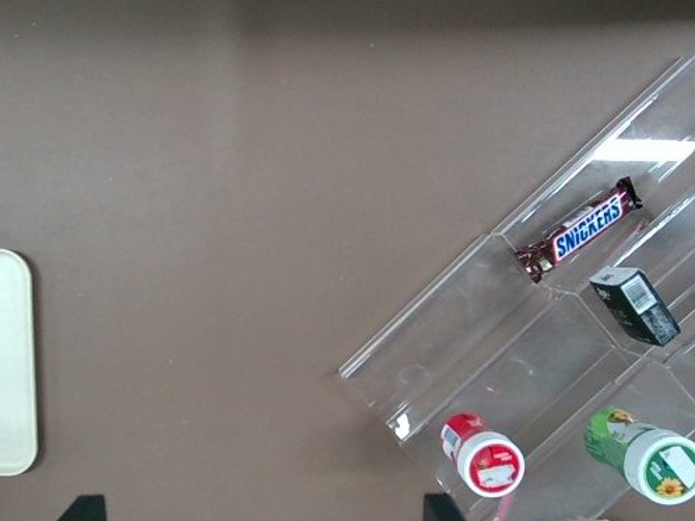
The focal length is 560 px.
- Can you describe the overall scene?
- A clear plastic tray with compartments sits at an angle on a plain brownish-grey surface, holding or surrounded by a few small packaged items. Much of the surface is empty, with part of a pale rounded object at the left edge. Dark gripper tips show along the bottom.
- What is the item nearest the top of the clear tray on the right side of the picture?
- A Snickers bar
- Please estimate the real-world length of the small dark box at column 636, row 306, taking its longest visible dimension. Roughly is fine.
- About 3 in.
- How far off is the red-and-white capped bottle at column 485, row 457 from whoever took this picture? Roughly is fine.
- About 17 in.
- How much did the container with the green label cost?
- Can't tell; no price is visible.
